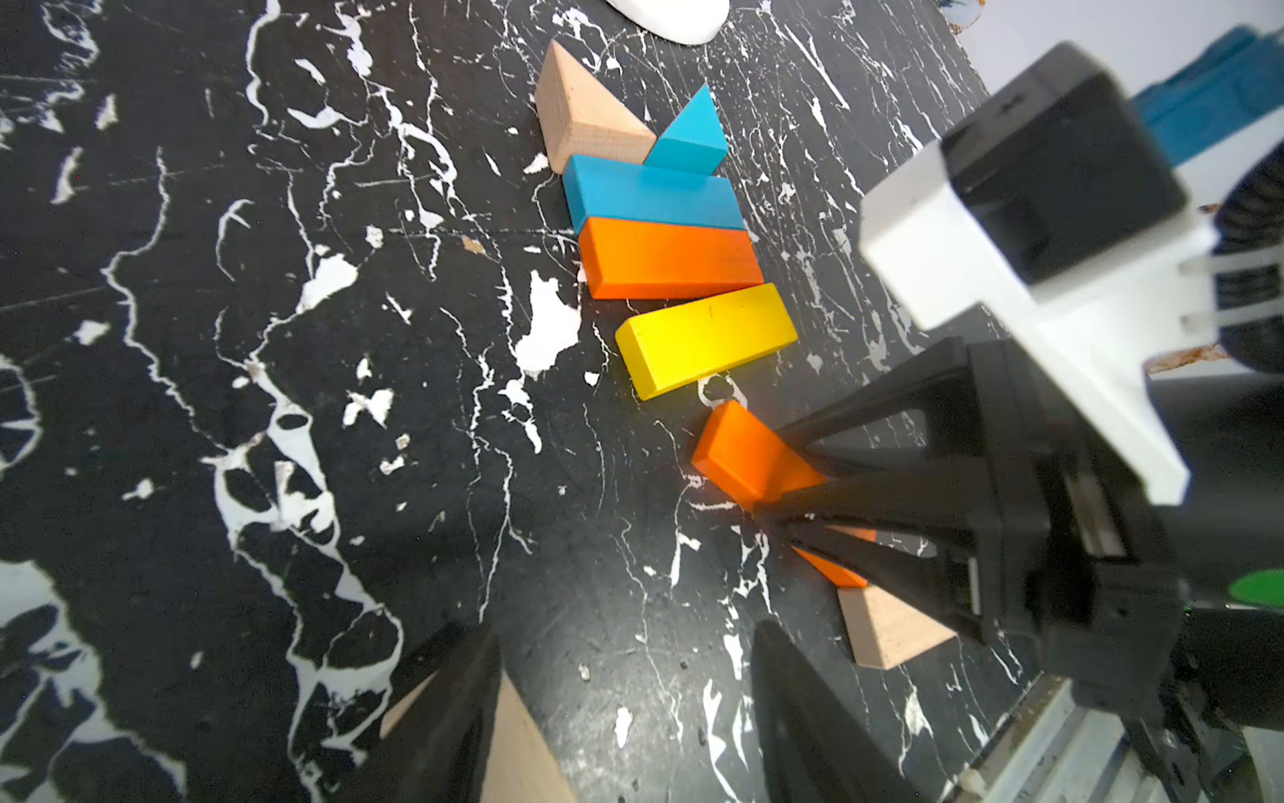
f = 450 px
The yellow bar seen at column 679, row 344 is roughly 31 mm across.
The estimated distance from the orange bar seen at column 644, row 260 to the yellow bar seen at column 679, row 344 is 37 mm.
